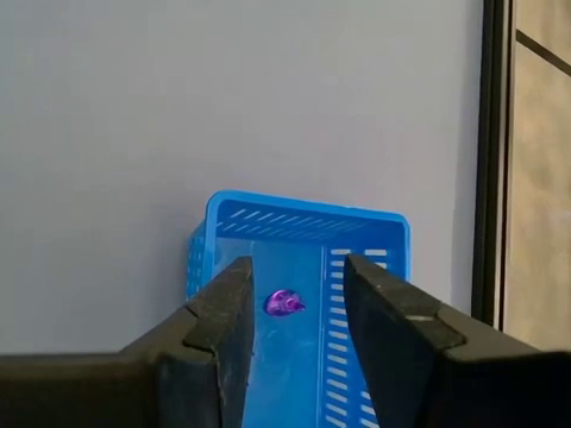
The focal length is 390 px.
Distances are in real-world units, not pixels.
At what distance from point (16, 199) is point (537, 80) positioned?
8.030ft

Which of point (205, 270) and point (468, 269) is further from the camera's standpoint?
point (468, 269)

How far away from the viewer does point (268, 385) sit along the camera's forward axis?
0.698 feet

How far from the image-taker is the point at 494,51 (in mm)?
354

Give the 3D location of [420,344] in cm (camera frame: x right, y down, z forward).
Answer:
(2.3, 2.2, 6.8)

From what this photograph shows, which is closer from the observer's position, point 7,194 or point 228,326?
point 228,326

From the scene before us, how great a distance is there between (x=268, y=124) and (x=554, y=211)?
88.86 inches

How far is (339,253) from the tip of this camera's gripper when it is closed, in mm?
130

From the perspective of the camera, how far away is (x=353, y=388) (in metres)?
0.21

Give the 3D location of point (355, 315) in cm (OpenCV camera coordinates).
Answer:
(1.7, 2.5, 9.6)

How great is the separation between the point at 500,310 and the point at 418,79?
7.69 inches

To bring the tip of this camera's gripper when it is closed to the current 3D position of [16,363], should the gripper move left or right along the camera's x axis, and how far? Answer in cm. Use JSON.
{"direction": "left", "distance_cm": 2.7}

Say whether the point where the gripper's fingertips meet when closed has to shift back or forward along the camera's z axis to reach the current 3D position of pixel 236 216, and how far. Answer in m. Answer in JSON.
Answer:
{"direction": "forward", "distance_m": 0.063}

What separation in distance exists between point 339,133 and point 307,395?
0.539ft

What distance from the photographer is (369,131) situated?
0.27 m

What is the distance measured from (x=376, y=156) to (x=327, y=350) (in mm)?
135

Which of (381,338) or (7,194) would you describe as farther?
(7,194)

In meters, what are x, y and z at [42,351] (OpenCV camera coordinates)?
(-0.105, 0.060, 0.159)

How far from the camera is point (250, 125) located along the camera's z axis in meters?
0.22

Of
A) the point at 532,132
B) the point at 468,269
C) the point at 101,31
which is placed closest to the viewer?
the point at 101,31

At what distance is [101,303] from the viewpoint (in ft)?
0.57

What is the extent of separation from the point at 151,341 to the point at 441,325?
50 mm

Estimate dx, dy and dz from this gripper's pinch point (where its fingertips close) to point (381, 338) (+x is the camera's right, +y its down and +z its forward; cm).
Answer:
(1.7, 0.8, -2.7)

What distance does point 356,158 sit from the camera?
0.27 meters

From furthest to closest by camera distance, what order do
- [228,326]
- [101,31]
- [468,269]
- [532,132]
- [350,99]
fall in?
[532,132], [468,269], [350,99], [101,31], [228,326]

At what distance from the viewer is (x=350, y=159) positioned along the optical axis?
10.31 inches

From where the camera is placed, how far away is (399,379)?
75 mm
